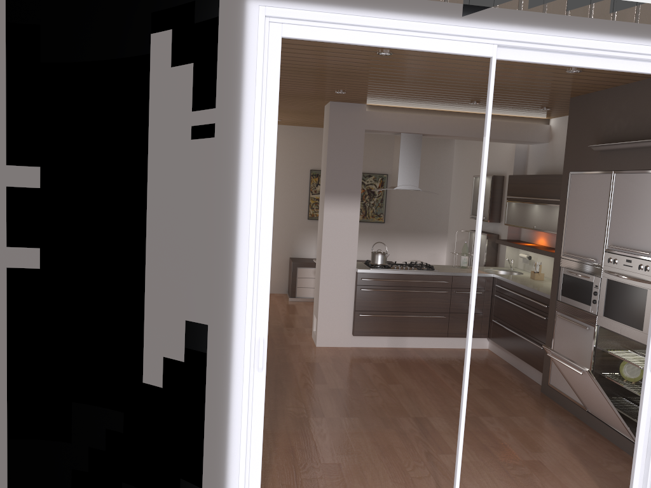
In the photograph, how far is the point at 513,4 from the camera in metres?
2.69

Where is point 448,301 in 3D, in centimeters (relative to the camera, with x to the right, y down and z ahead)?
(140, 65, 640)

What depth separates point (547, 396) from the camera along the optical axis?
5159 millimetres

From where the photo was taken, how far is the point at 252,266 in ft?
8.73

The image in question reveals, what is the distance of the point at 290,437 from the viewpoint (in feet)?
13.3

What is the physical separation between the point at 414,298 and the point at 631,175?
275cm

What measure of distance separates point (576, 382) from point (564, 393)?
0.67 m

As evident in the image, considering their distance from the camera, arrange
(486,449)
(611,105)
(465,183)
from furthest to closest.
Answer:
(465,183), (611,105), (486,449)

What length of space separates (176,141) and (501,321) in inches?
185

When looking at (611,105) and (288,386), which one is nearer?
(611,105)

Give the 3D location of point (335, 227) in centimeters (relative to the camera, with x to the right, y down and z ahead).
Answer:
(11, -18, 620)

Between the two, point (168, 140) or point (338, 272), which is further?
point (338, 272)

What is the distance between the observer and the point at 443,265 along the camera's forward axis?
6889 mm

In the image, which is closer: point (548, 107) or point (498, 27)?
point (498, 27)

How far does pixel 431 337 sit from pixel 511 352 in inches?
35.0

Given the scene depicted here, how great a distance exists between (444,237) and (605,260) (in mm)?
5061

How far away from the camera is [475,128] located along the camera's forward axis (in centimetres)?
630

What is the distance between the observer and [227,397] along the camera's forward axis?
2.71 m

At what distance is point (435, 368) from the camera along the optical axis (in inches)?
228

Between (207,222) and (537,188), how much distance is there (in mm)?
4475

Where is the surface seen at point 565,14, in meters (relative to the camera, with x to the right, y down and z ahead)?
(1.16, -1.11, 2.74)

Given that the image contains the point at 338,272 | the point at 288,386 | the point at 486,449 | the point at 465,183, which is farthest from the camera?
the point at 465,183

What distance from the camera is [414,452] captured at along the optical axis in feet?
12.9
